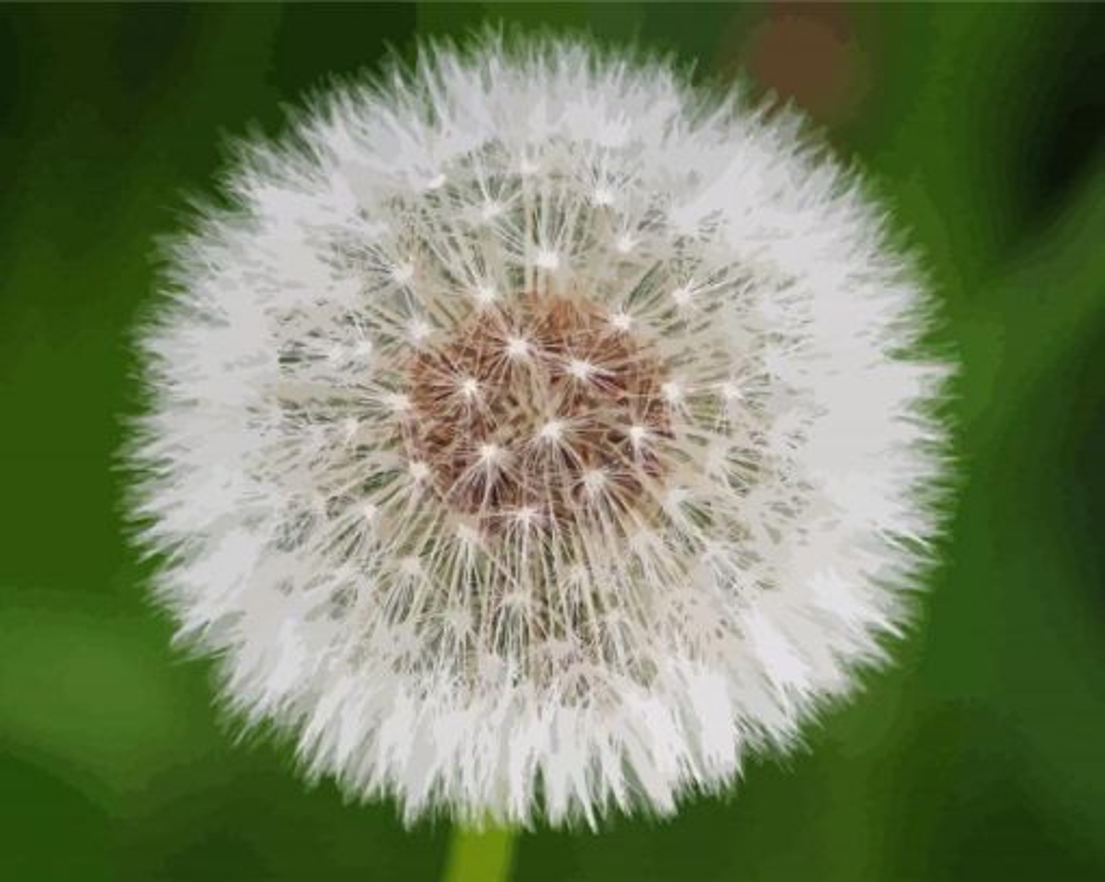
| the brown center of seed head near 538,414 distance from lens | 0.150m |
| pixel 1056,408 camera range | 0.201m |
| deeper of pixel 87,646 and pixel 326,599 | pixel 87,646 |
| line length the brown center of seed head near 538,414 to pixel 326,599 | 0.016m |
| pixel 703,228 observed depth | 0.155m |
